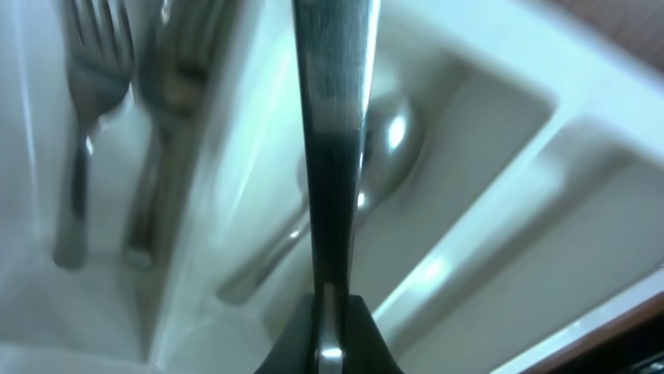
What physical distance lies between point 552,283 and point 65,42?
0.269 meters

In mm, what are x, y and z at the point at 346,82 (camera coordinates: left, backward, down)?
(-3, -67, -20)

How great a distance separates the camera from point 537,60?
0.332 feet

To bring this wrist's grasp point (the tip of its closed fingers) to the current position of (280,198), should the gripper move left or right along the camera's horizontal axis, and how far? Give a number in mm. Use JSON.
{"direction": "left", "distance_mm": 27}

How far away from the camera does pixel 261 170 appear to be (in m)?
0.179

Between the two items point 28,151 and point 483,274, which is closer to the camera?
point 28,151

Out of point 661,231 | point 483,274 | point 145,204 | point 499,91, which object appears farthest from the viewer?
point 483,274

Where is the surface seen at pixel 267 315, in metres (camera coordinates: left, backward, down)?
(0.046, -0.252, 0.097)

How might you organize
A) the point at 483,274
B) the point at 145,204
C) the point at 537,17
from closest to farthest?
the point at 537,17, the point at 145,204, the point at 483,274

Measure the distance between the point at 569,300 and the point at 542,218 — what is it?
0.150 ft

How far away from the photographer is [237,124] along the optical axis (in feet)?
0.521

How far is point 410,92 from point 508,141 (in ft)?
0.160

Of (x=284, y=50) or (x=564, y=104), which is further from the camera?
(x=284, y=50)

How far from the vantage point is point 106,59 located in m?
0.143

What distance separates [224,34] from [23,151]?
0.403ft

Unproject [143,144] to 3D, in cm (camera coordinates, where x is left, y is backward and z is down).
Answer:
(9.3, -16.9, -2.1)

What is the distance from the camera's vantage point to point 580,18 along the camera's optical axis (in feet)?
0.452

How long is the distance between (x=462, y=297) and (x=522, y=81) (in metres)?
0.177

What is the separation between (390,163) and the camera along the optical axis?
17.3 centimetres

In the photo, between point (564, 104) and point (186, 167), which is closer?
point (564, 104)

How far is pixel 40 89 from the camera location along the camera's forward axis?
0.152 meters

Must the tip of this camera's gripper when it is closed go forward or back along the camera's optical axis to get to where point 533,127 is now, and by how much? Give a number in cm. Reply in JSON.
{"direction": "forward", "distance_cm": 2.2}

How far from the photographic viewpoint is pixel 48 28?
0.137m

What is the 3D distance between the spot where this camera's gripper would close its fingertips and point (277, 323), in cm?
18.2

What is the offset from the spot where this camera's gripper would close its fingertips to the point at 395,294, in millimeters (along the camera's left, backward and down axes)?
(-34, -75, 20)

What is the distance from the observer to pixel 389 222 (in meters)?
0.184

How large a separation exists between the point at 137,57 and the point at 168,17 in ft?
0.077
